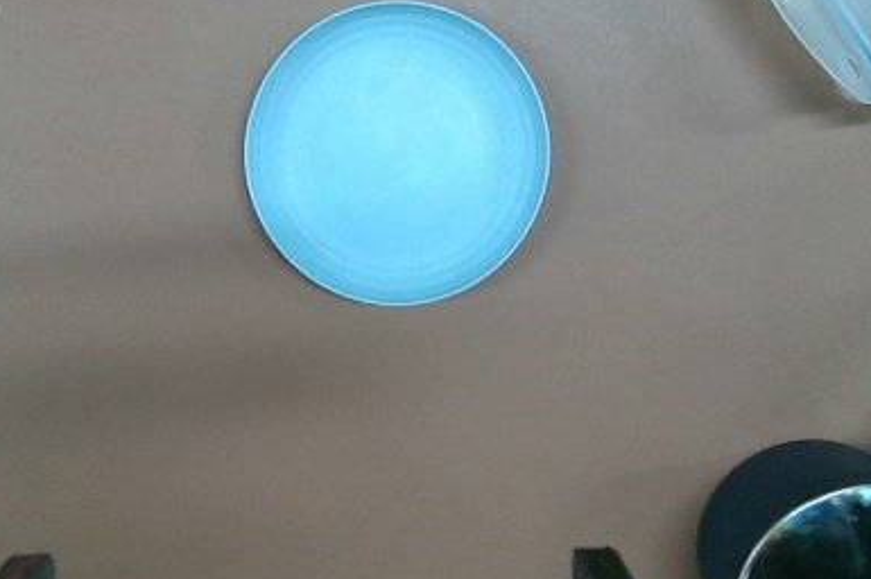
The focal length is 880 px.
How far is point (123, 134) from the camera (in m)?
0.60
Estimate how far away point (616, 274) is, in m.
0.60
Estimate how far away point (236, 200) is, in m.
0.60
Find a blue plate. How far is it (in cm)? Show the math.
Pixel: (397, 152)
Edge pixels: (245, 153), (550, 153)
Span in the image = 550 - 245 = 305 px
Actual span ~ 20.3 cm
Depth = focal length * actual span / span in the image = 880 * 20.3 / 305 = 58.6 cm
